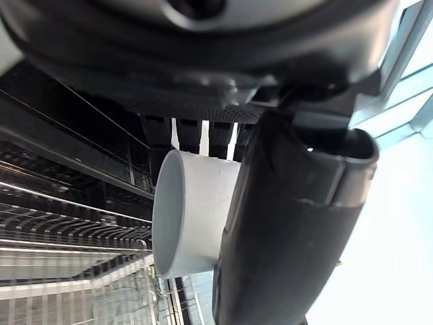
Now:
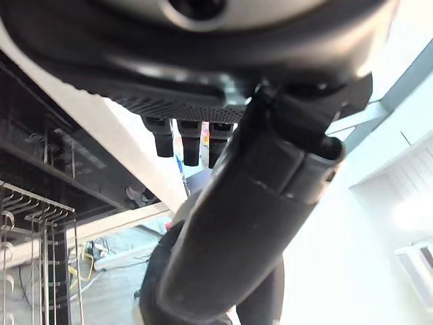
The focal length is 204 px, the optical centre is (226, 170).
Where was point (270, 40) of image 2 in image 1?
on the gripper
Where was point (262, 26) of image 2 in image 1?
on the gripper
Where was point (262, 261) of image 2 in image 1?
on the gripper
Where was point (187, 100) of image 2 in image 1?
on the gripper
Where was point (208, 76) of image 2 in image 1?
on the gripper
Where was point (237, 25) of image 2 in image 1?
on the gripper
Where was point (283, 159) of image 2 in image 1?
on the gripper
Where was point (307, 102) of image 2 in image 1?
on the gripper
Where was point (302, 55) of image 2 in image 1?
on the gripper
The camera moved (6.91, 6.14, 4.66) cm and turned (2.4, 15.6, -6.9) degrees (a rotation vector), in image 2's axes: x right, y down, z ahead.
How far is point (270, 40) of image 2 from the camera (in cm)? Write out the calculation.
In image 1: it moves with the camera, so can't triangulate
Depth by eye ≈ 4.2 cm
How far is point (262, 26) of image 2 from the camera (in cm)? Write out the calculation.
In image 1: it moves with the camera, so can't triangulate
Depth by eye ≈ 4.1 cm
